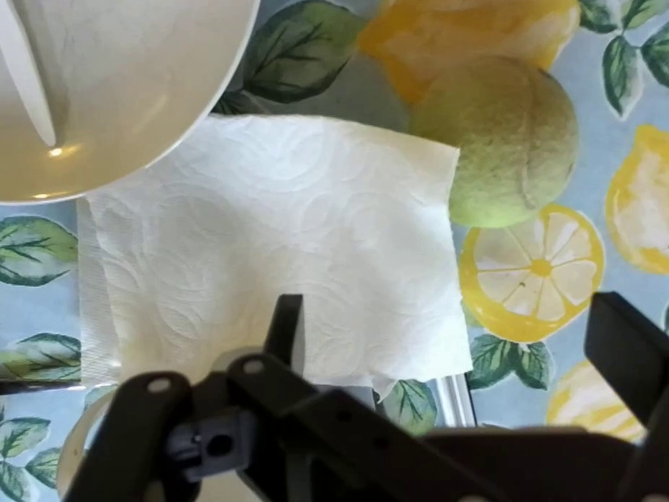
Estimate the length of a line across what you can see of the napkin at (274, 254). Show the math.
Physical size ≈ 18.1 cm
Edge pixels: (80, 254), (455, 254)
Size in pixels = 455 - 80 = 375 px
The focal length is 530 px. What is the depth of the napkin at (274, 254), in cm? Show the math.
Depth = focal length × physical size / size in pixels = 530 × 18.1 / 375 = 25.6 cm
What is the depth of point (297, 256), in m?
0.261
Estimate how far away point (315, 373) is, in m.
0.280
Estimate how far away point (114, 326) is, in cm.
27.2
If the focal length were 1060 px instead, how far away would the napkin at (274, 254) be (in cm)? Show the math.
Depth = focal length × physical size / size in pixels = 1060 × 18.1 / 375 = 51.2 cm
